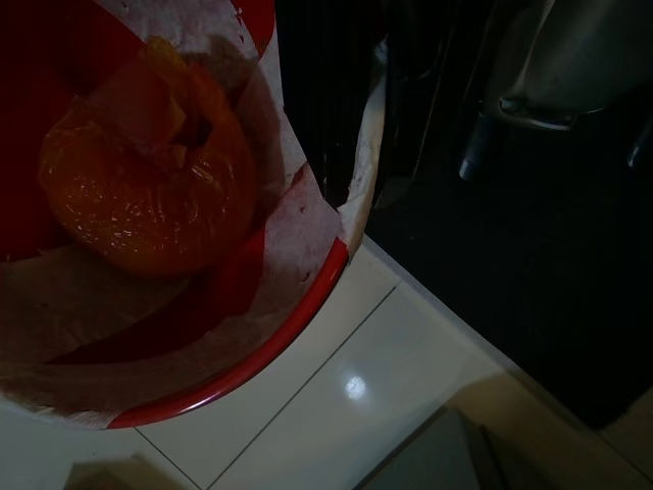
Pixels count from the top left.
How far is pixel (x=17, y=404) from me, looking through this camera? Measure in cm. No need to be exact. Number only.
12
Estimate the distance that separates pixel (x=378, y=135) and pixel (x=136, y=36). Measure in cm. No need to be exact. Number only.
19
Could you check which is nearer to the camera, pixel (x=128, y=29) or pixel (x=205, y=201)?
pixel (x=205, y=201)
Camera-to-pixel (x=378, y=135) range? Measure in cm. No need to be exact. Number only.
7
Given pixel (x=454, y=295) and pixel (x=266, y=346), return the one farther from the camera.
pixel (x=454, y=295)
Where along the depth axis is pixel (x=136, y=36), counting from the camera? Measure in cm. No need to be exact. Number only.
20
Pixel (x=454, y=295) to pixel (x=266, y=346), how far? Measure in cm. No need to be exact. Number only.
61
